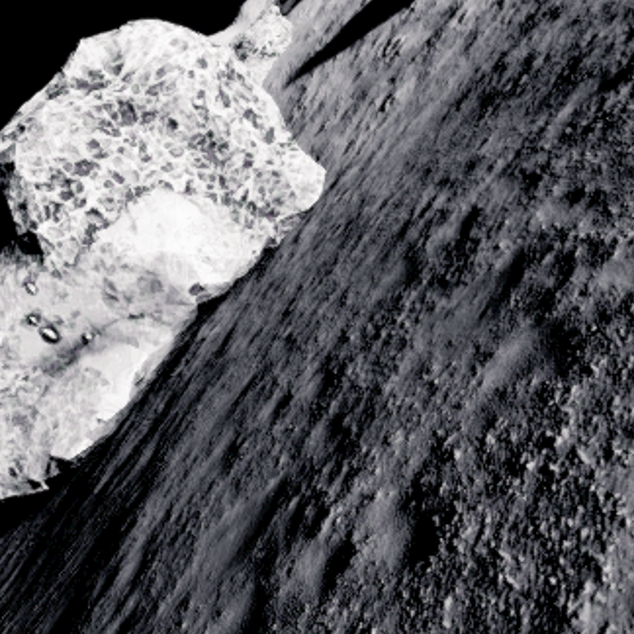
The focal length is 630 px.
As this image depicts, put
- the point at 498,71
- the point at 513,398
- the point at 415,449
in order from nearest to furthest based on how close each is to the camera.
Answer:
1. the point at 513,398
2. the point at 415,449
3. the point at 498,71

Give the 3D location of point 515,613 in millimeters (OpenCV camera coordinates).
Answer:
(1321, 1995, 4250)

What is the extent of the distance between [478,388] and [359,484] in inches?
64.0

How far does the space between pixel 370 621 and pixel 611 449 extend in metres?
2.35

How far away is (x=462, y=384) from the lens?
6.71 metres

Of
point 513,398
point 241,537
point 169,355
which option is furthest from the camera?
point 169,355

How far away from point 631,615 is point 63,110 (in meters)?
15.3

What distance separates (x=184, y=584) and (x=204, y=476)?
7.87 ft

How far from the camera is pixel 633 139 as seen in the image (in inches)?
313

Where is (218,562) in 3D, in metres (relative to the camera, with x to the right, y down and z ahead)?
(-1.26, 3.10, 7.77)

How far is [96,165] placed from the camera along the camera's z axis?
15.2 metres

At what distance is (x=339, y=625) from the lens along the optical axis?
5.37 meters

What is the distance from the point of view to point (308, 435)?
27.9 ft

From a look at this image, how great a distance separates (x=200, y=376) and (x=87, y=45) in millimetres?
8805

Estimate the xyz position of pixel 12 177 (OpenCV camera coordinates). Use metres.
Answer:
(-7.52, -3.44, 15.08)

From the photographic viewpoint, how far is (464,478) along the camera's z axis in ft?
18.4

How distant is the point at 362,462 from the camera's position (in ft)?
23.0

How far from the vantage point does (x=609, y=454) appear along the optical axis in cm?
468

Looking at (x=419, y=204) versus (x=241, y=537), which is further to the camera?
(x=419, y=204)

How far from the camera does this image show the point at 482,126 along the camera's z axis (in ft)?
41.5

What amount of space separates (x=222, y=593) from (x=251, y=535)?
78cm

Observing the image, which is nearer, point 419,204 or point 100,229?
point 419,204

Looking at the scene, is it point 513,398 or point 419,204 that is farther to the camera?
point 419,204
